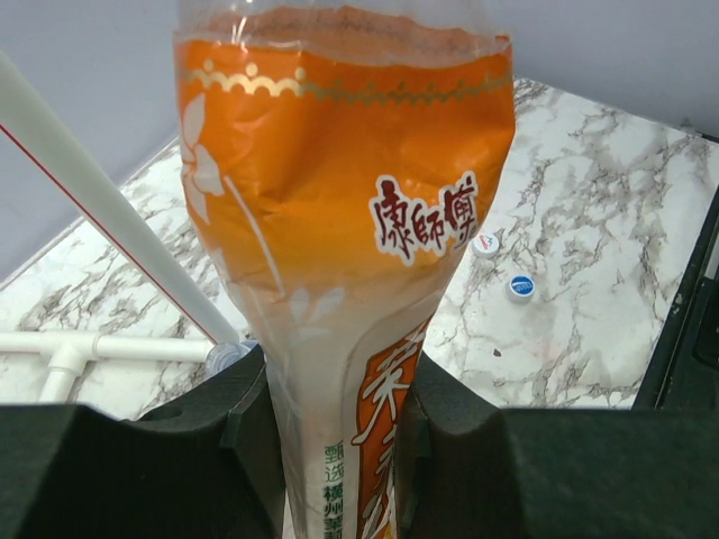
Query: Looking from the camera, how much further away is the spot at column 684, row 72 than the spot at column 328, row 423?
a. 21.6 in b. 46.5 in
Result: a
Query: Give the depth of the spot at column 422, row 499 relative to the camera.
a. 1.8 in b. 2.9 in
Result: b
Query: The spot at column 321, row 469 or the spot at column 545, row 284, farther from camera?
a. the spot at column 545, row 284 b. the spot at column 321, row 469
Result: a
Query: How far away does the spot at column 360, row 335 sit from the point where this was shot?
a. 5.2 in b. 2.8 in
Result: b
Query: what depth is the spot at column 591, row 91 at
a. 16.7 in b. 28.3 in
Result: b
Query: Taking depth into account, what's the distance between the spot at column 591, row 91 and the spot at column 360, row 335?
a. 56.0 in b. 32.0 in
Result: b
